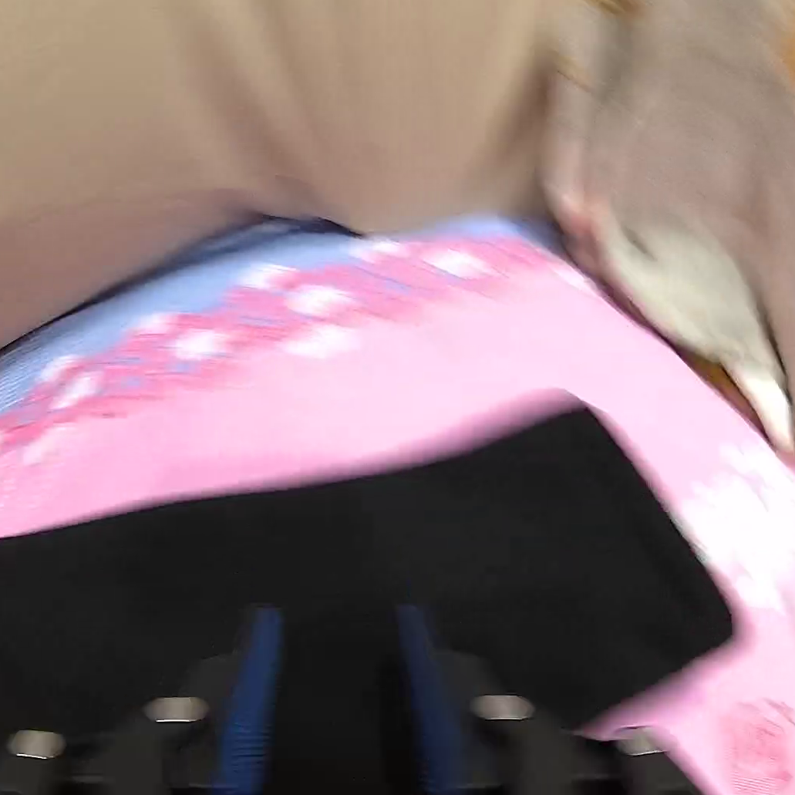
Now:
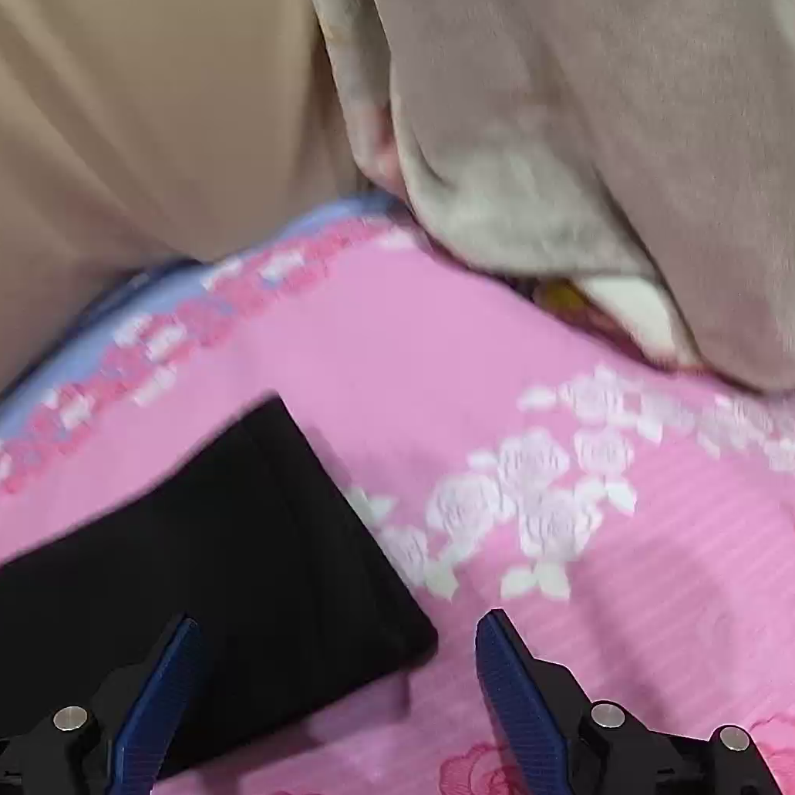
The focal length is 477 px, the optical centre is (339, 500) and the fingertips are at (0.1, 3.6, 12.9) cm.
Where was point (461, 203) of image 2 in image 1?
[657, 271]
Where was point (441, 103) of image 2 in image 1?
[662, 183]
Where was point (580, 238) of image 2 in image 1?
[743, 334]
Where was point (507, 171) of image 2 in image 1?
[704, 263]
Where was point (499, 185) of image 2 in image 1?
[692, 270]
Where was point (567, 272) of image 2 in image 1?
[727, 357]
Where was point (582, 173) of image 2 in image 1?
[757, 286]
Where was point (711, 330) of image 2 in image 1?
out of view
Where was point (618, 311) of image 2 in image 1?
[761, 400]
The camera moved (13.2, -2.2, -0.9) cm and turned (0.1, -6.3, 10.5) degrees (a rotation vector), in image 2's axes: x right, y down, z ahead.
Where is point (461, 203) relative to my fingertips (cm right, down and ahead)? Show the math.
Match in image 1: (657, 271)
Lens distortion: too large to triangulate
Depth ≈ 22.4 cm
Right of the camera ≈ 6.8 cm
Down from the camera ≈ -16.7 cm
Offset = (right, down, depth) − fingertips = (6.8, -16.7, 22.4) − (0.1, 3.6, 12.9) = (6.7, -20.3, 9.5) cm
Between the fingers? no
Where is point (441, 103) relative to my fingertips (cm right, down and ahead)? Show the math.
Match in image 1: (662, 183)
Lens distortion: too large to triangulate
Depth ≈ 18.0 cm
Right of the camera ≈ 5.3 cm
Down from the camera ≈ -20.7 cm
Offset = (right, down, depth) − fingertips = (5.3, -20.7, 18.0) − (0.1, 3.6, 12.9) = (5.2, -24.3, 5.1) cm
Between the fingers? no
